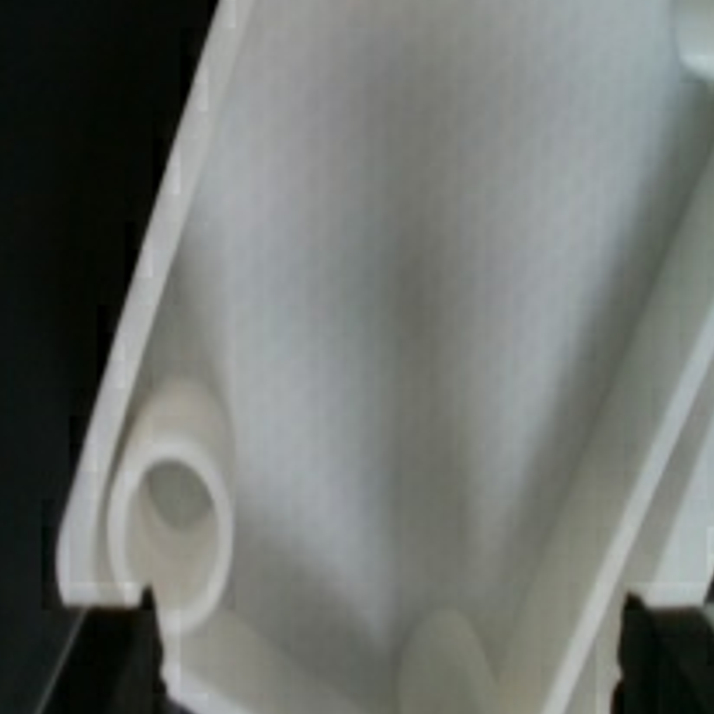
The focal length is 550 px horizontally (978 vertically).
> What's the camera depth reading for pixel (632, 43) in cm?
About 17.1 centimetres.
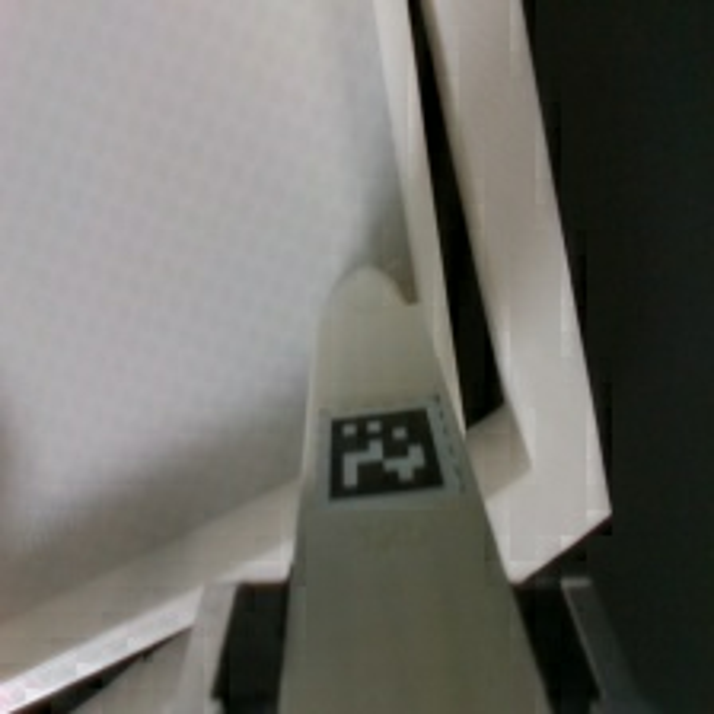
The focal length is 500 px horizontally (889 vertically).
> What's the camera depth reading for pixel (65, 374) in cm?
About 17.5 centimetres.
